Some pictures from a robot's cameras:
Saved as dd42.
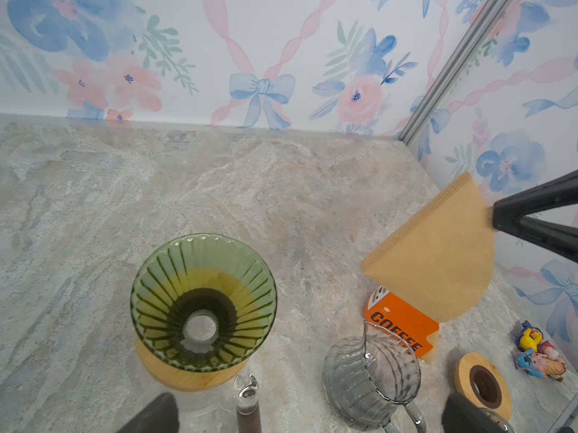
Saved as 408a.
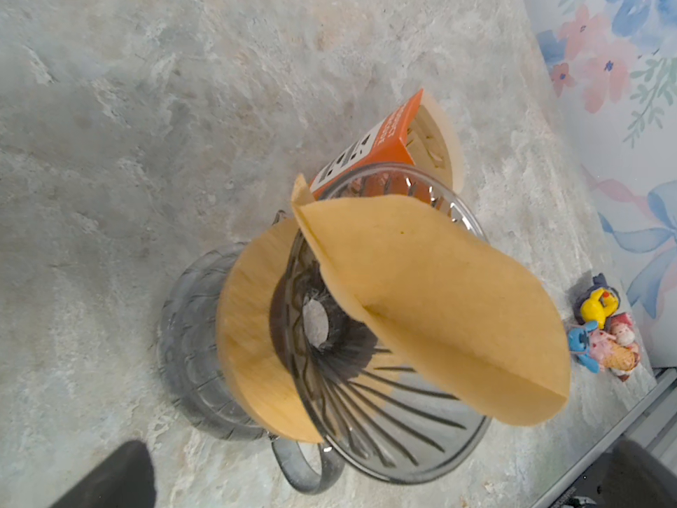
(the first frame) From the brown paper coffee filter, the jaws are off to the left as seen in the photo.
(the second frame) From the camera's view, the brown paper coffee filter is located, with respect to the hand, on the right.
